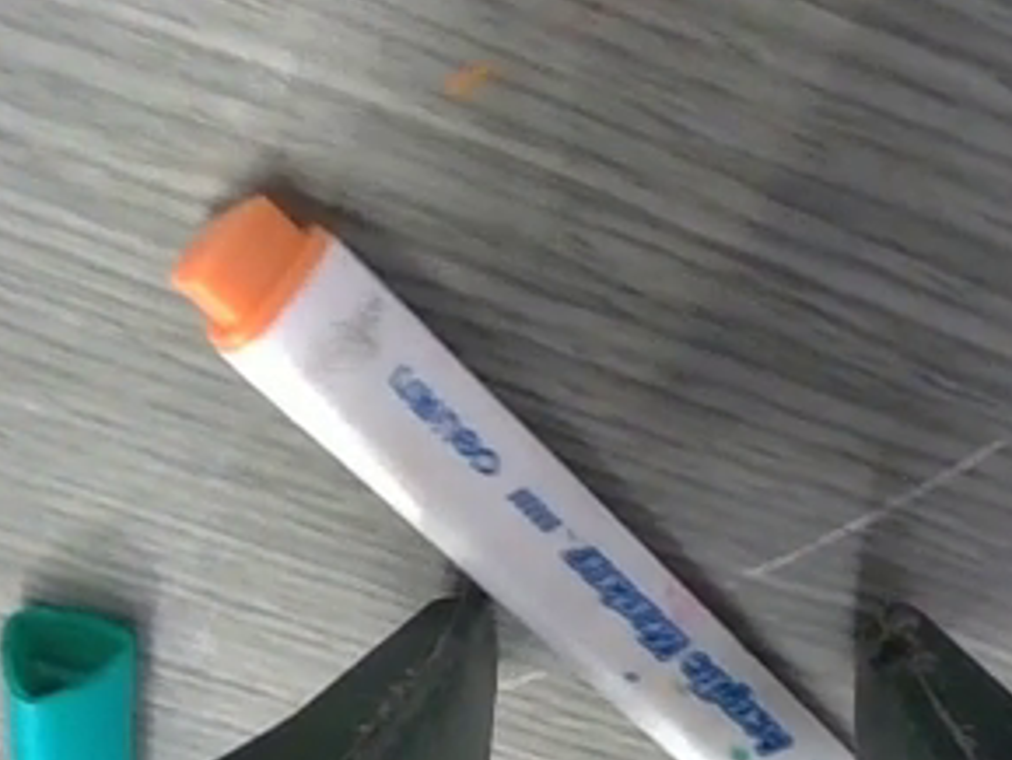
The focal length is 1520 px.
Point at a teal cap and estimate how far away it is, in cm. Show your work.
Location: (64, 649)
Edge pixels: (8, 731), (134, 731)
Size in the image = 134 − 8 = 126 px
Physical size ≈ 1.2 cm
Distance from the camera = focal length × physical size ÷ size in the image = 1520 × 1.2 ÷ 126 = 14.5 cm
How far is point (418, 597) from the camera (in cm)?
14.8
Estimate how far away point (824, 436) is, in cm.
13.4
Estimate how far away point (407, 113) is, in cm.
11.6
